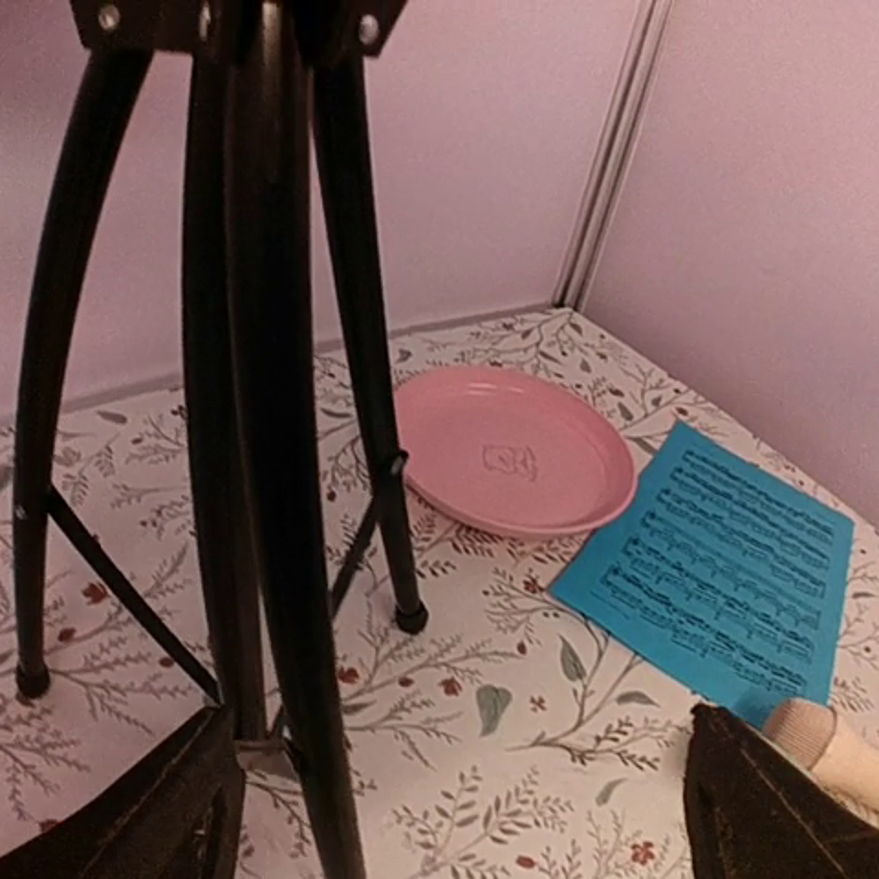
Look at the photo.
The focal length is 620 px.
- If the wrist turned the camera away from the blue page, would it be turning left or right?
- Left.
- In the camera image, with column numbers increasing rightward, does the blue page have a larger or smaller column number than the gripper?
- Larger.
